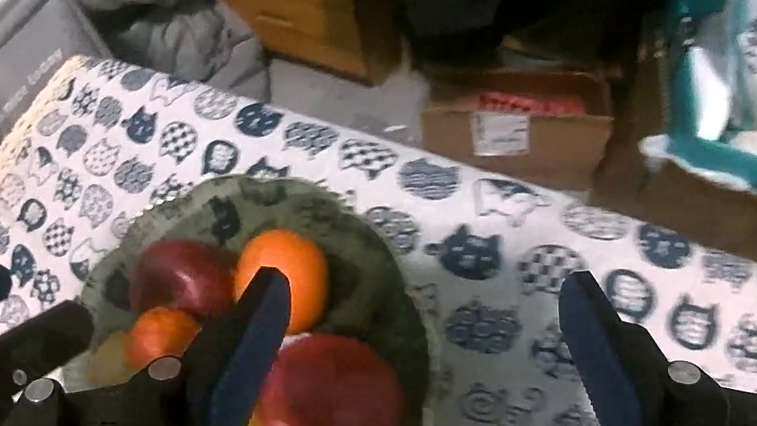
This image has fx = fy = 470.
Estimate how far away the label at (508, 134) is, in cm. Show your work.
Physical span: about 7.8 cm
Opposite edges: (472, 134), (529, 134)
Span in pixels = 529 - 472 = 57 px
Depth = focal length * physical span / span in pixels = 470 * 7.8 / 57 = 64.3 cm
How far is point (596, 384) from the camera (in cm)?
8.4
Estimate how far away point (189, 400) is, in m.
0.068
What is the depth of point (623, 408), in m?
0.071
